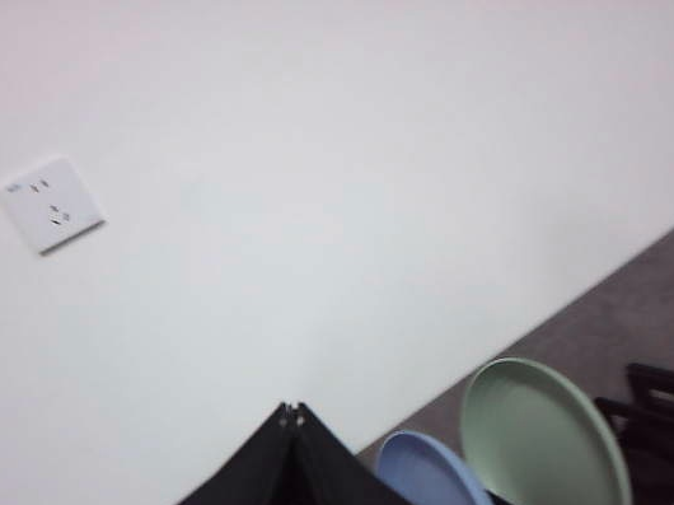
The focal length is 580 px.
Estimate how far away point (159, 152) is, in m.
0.77
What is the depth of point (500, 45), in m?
0.89
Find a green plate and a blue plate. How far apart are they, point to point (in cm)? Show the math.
Green plate: at (541, 445), depth: about 53.7 cm
Blue plate: at (416, 464), depth: about 54.4 cm
Difference in the image plane: about 11.5 cm
Depth difference = 54.4 - 53.7 = 0.7 cm
Total distance = sqrt(difference in the image plane^2 + depth difference^2) = sqrt(11.5^2 + 0.7^2) = 11.5 cm
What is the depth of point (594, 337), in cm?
84.7
